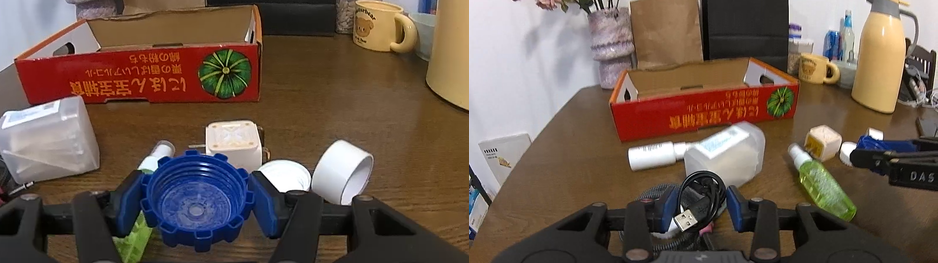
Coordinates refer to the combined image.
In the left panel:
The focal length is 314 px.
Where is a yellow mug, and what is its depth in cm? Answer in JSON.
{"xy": [380, 31], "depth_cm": 46.6}
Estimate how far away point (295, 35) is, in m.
0.58
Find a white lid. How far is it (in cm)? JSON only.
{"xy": [283, 174], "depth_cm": 22.2}
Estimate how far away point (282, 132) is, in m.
0.30
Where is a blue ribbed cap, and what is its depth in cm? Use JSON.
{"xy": [195, 204], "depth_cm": 13.1}
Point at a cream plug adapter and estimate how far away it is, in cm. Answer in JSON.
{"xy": [232, 145], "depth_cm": 23.6}
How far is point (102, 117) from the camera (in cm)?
35.8
